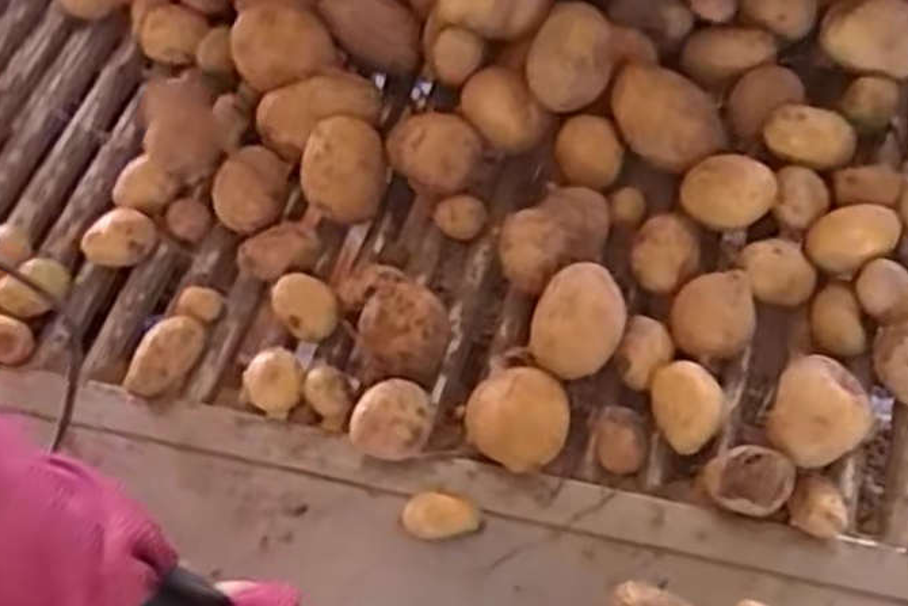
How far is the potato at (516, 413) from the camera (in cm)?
51.5
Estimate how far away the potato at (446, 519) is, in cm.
50.0
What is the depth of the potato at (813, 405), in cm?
50.3
